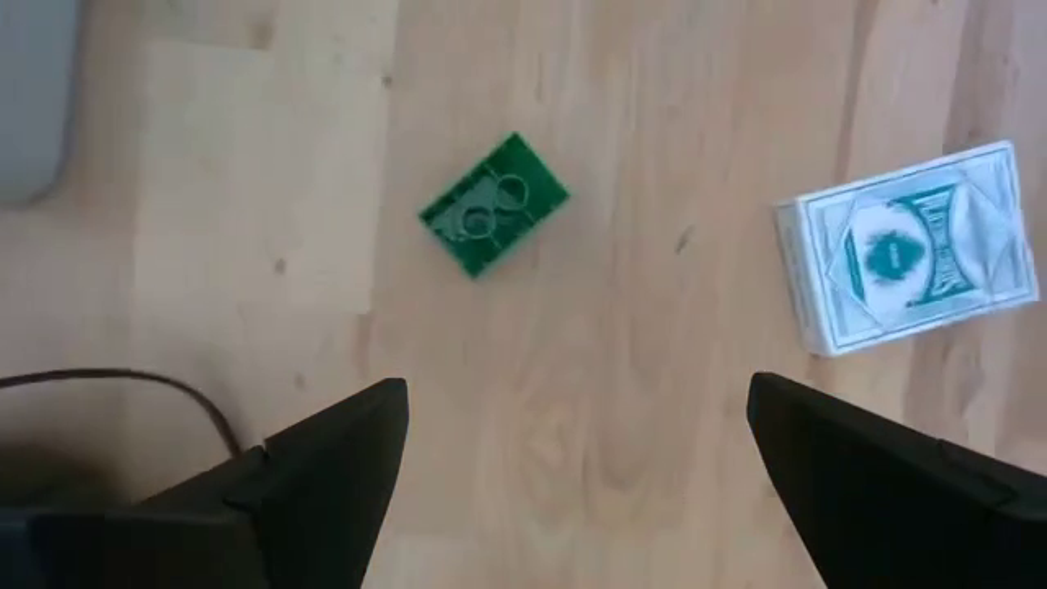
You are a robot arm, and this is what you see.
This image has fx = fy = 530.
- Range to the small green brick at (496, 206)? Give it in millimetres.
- That's 193 millimetres.
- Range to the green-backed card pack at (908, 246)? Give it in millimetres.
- That's 207 millimetres.
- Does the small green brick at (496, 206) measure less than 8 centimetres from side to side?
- Yes.
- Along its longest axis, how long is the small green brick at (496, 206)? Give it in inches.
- Best guess, 2 inches.
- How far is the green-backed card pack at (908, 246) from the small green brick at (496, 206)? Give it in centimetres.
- It's about 16 centimetres.
